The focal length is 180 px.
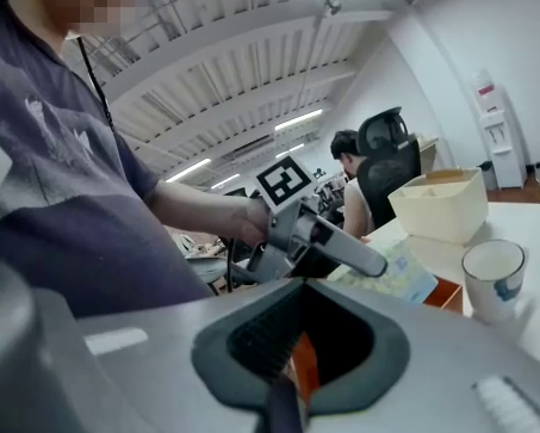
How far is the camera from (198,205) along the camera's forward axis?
0.31 m

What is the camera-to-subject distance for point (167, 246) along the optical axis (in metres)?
0.25

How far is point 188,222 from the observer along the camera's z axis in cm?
32.3

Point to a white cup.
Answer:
[492,278]

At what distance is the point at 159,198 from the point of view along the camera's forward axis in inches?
12.90

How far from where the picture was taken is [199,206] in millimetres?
311

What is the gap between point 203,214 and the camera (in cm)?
31.0

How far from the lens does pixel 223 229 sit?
0.30 meters
